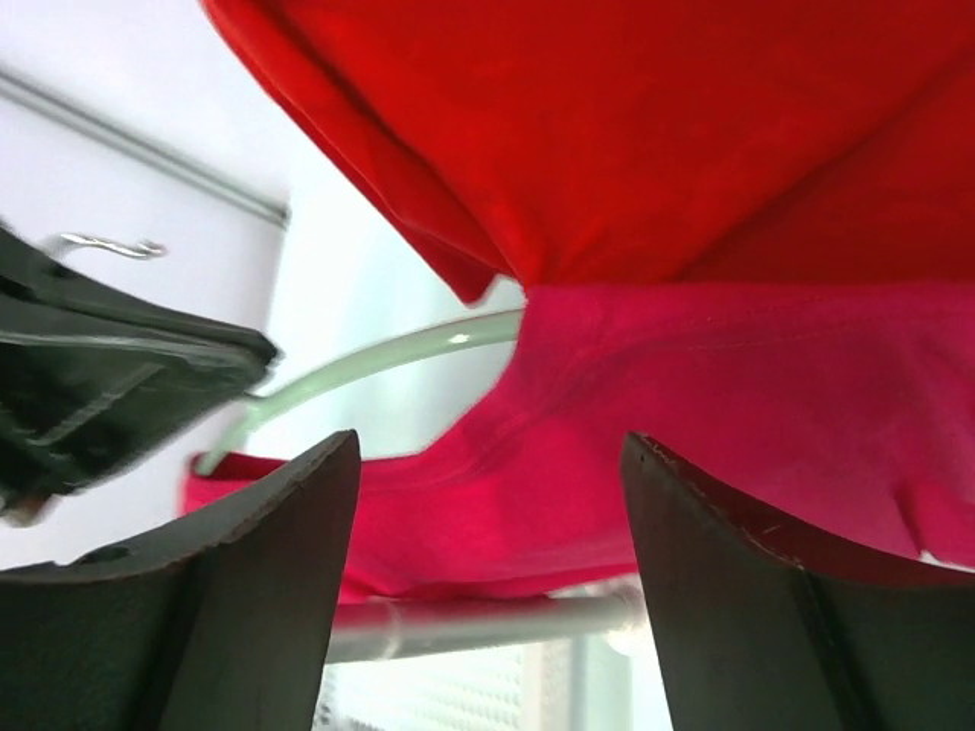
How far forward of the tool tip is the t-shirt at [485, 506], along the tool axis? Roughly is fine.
1 in.
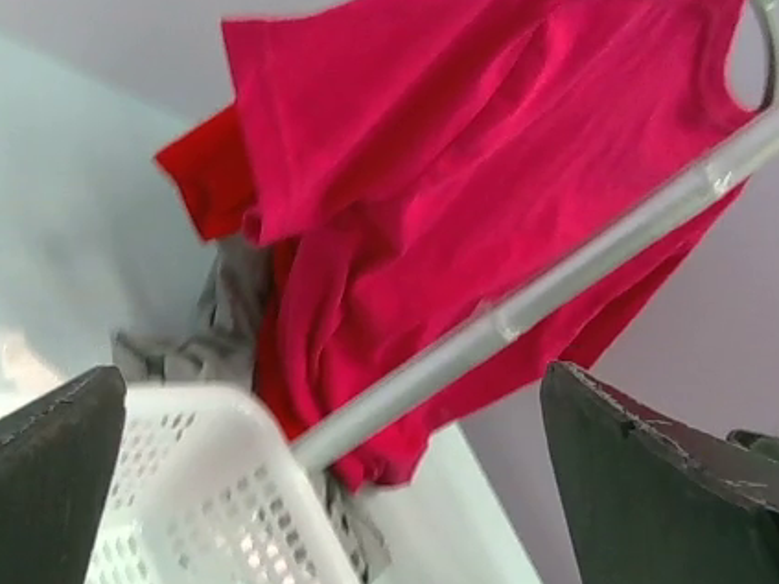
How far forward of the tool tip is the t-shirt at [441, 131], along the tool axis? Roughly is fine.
9 in.
